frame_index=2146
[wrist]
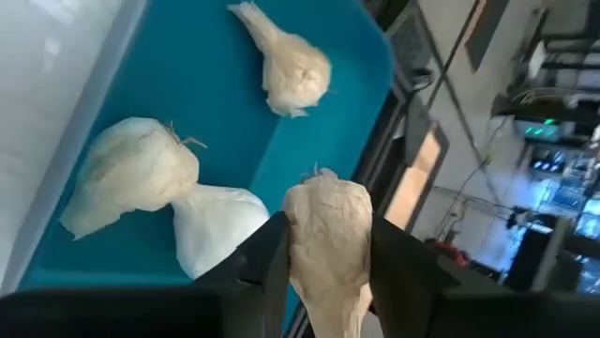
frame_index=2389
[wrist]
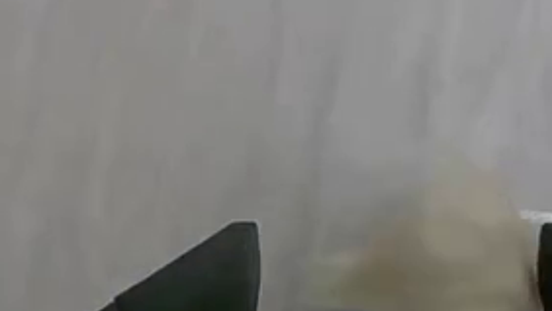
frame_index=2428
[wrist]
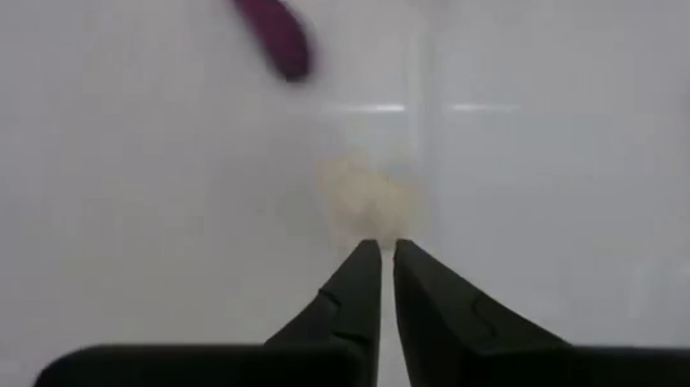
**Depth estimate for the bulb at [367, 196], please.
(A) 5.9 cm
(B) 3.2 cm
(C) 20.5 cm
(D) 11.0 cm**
C

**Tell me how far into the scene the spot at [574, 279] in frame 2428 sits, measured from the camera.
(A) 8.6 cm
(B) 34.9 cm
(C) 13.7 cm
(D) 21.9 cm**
D

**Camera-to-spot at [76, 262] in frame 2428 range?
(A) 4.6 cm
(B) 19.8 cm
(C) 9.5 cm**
B

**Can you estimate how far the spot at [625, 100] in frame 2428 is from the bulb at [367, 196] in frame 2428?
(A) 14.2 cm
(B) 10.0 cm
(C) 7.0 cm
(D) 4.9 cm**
A

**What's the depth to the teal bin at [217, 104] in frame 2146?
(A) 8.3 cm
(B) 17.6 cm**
B

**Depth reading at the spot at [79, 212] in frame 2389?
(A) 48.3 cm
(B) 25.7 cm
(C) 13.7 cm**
C

